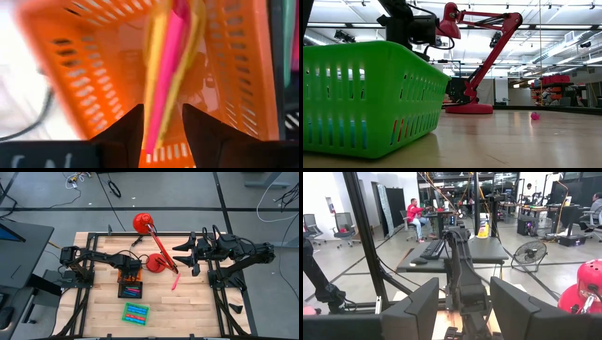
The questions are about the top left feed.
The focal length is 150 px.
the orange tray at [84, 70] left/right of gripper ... Left
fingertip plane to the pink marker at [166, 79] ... 0.5 in
